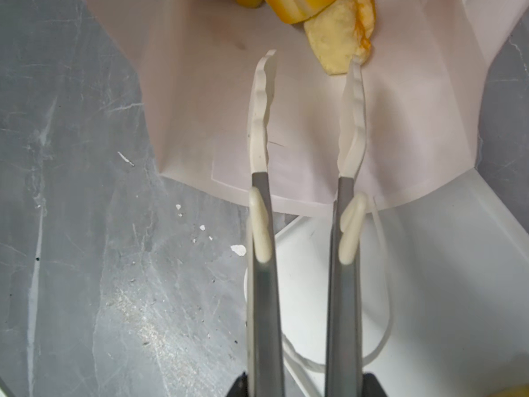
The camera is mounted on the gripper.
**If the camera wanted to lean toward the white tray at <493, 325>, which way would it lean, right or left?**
right

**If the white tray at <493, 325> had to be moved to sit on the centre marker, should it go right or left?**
left

